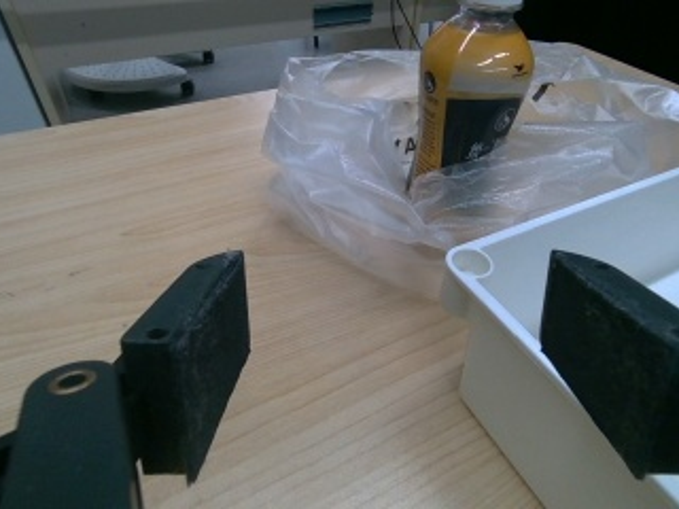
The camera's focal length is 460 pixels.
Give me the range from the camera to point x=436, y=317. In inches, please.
10.5 in.

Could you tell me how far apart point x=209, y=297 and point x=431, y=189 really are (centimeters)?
16.1 cm.

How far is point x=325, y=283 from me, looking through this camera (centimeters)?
28.5 cm.

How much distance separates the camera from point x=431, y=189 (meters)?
0.222 m.

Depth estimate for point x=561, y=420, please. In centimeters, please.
16.0 cm.

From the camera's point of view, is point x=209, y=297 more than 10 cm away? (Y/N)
N.

